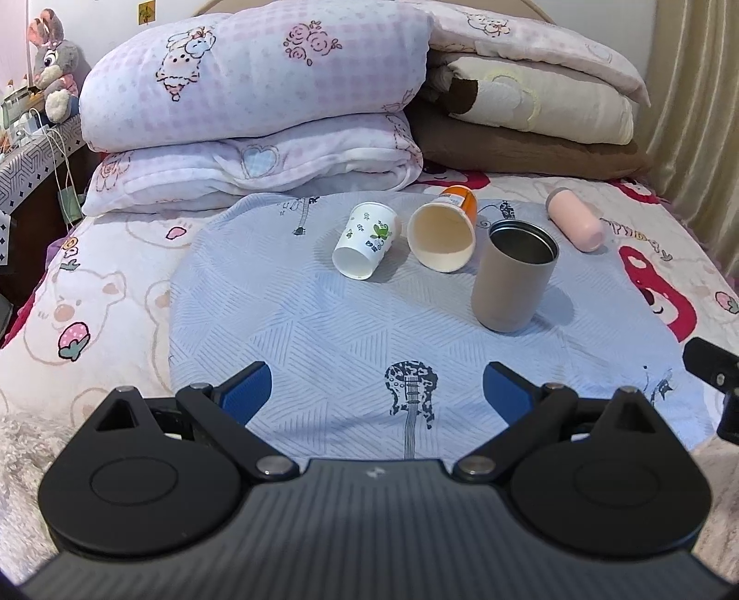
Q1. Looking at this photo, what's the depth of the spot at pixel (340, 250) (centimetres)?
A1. 39.6 cm

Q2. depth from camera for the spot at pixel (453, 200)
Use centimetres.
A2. 41.1 cm

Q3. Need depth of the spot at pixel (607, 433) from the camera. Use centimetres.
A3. 6.2 cm

